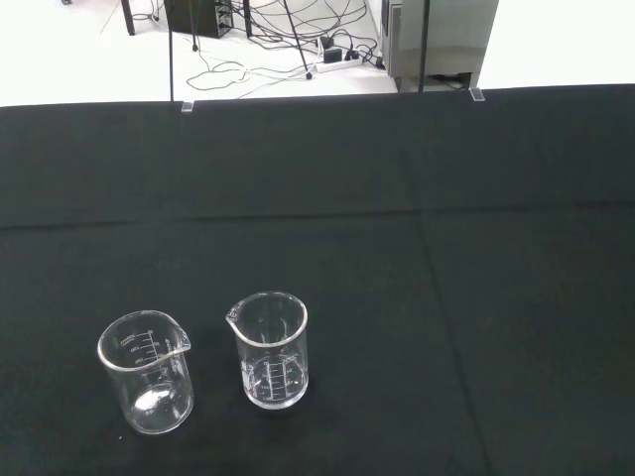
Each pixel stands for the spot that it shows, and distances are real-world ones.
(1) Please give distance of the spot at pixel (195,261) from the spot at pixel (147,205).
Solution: Approximately 13.9 centimeters
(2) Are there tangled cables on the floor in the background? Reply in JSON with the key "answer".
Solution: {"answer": "yes"}
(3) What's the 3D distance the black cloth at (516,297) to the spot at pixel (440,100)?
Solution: Approximately 47.0 centimeters
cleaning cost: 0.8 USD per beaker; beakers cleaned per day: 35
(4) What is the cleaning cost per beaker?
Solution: The cleaning cost is 0.8 USD per beaker.
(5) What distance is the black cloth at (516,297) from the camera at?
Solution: Approximately 68.5 centimeters
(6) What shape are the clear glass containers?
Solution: They are cylindrical, each with a small pouring spout at the rim.
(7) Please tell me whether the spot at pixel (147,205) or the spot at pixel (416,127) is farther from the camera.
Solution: The spot at pixel (416,127)
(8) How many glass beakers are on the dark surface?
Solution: There are two glass beakers.
